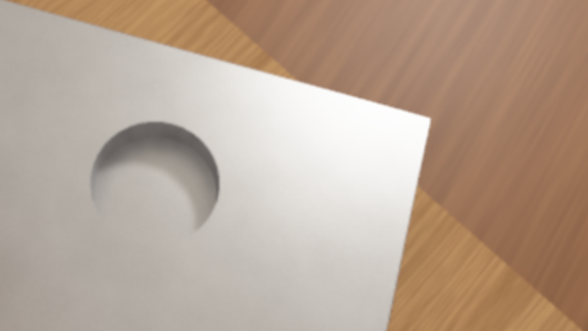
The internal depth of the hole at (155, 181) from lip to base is 1.6 centimeters.
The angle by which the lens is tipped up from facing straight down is 20 degrees.
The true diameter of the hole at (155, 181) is 4.4 centimeters.
